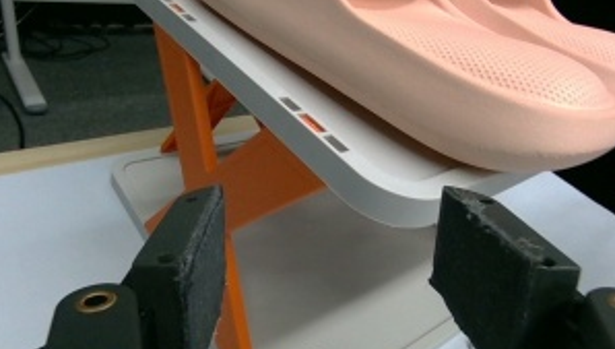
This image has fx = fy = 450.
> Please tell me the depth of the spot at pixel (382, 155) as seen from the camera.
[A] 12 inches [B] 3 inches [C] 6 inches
C
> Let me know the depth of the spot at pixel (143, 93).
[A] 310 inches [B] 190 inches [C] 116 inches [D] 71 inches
D
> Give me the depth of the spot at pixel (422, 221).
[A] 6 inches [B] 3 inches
A
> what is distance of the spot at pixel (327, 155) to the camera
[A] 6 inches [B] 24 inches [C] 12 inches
A
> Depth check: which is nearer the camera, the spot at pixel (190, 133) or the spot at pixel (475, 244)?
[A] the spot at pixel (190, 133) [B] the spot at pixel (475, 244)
B
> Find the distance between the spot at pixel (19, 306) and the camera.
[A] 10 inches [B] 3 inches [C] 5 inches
A
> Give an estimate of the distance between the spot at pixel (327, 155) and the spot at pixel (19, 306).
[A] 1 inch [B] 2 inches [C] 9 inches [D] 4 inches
C
